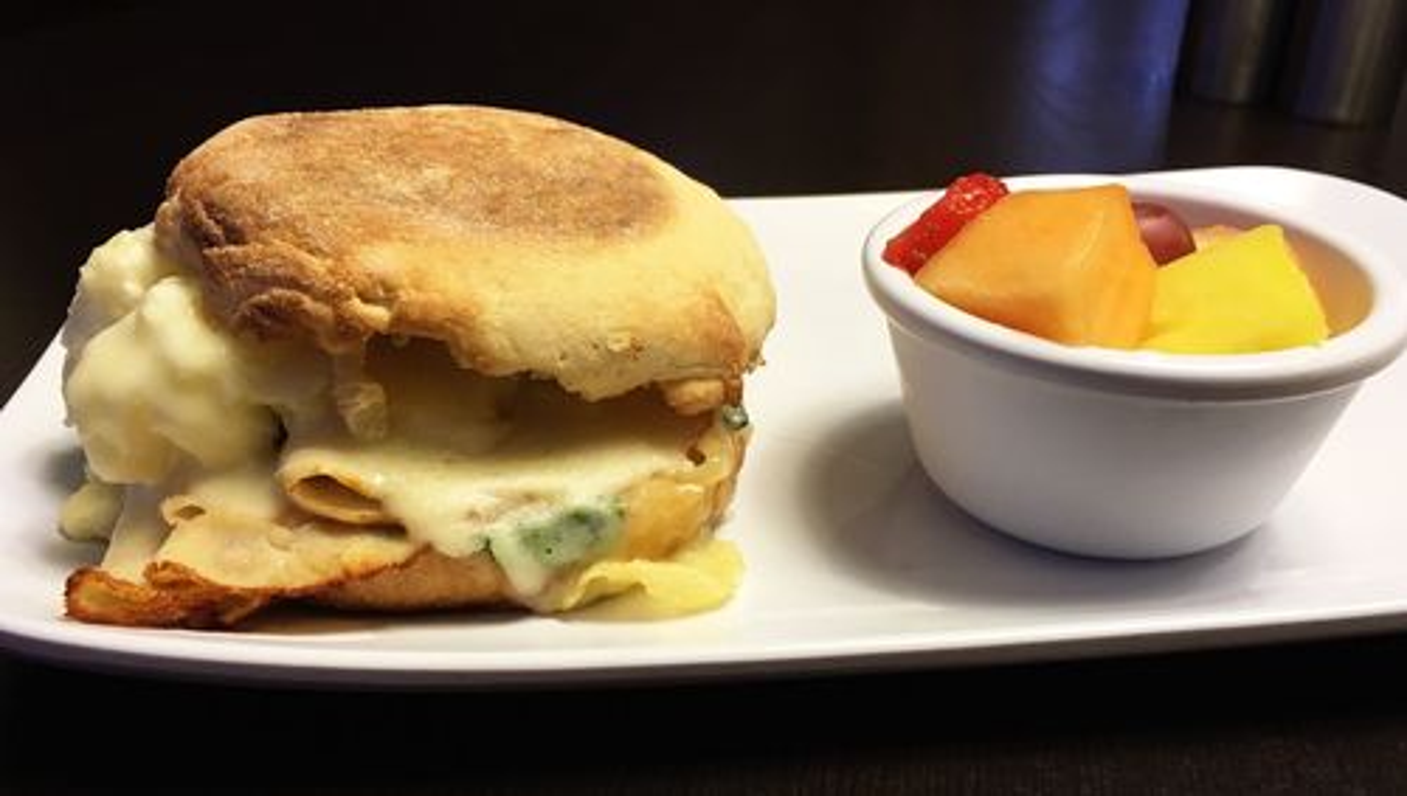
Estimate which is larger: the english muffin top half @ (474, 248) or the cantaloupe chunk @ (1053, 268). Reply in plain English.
Comparing the english muffin top half @ (474, 248) with the cantaloupe chunk @ (1053, 268) by longest dimension, the larger is the english muffin top half.

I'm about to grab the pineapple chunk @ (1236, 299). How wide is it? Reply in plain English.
The real-world width of the pineapple chunk @ (1236, 299) is close to 2.6 centimeters.

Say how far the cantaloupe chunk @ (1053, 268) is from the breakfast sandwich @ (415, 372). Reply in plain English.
The real-world distance between the cantaloupe chunk @ (1053, 268) and the breakfast sandwich @ (415, 372) is approximately 10.0 centimeters.

